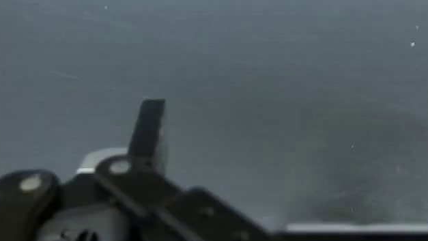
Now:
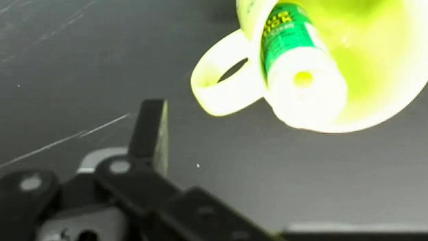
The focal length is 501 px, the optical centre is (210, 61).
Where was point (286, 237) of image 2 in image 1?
on the gripper
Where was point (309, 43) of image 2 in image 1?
out of view
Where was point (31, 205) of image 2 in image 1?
on the gripper
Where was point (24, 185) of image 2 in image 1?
on the gripper
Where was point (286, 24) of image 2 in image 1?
out of view
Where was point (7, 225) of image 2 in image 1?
on the gripper
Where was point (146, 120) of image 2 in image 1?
on the gripper
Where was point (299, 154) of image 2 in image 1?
out of view
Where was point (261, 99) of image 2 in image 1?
out of view
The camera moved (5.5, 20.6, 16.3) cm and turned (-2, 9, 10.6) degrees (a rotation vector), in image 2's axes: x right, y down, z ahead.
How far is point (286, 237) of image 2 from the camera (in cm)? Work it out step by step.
Same point in image 1: it moves with the camera, so can't triangulate
Estimated depth: about 10.0 cm
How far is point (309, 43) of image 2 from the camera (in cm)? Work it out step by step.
Same point in image 1: out of view, so can't triangulate
Estimated depth: about 21.5 cm
